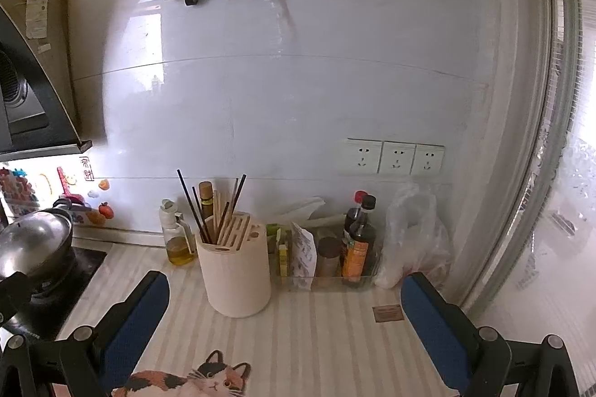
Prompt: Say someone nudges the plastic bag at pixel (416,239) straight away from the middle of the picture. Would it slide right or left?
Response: right

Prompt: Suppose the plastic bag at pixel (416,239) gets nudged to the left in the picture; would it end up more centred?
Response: yes

